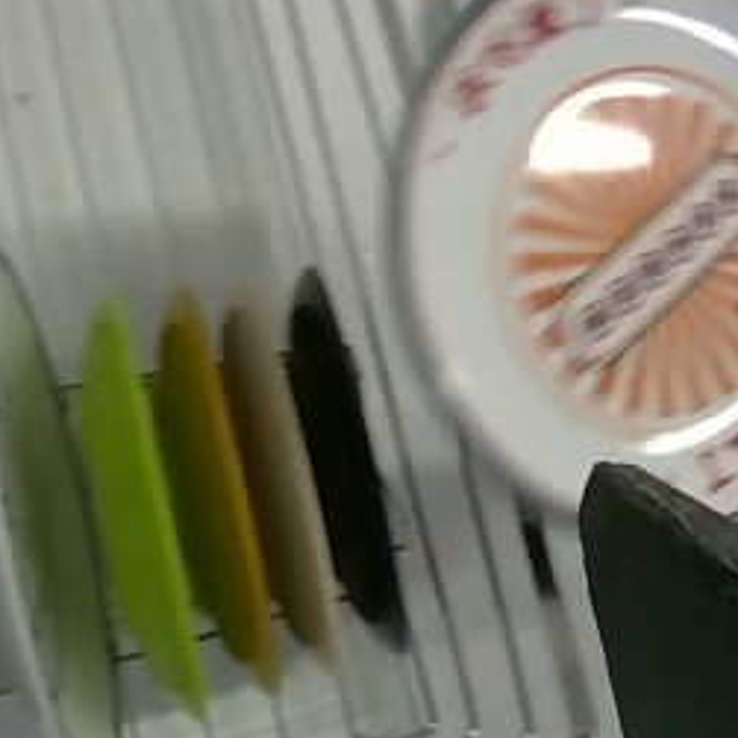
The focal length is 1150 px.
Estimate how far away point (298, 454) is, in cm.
35.3
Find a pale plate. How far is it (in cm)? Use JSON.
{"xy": [639, 142], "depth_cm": 34.5}
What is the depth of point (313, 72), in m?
0.567
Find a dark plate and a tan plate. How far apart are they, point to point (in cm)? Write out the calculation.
Dark plate: at (324, 389), depth ≈ 38.6 cm
Tan plate: at (286, 507), depth ≈ 35.0 cm
Gap across the image ≈ 3.7 cm
Depth gap = 38.6 − 35.0 = 3.6 cm
Straight-line distance = √(gap across the image² + depth gap²) = √(3.7² + 3.6²) = 5.2 cm
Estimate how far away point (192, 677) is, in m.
0.345
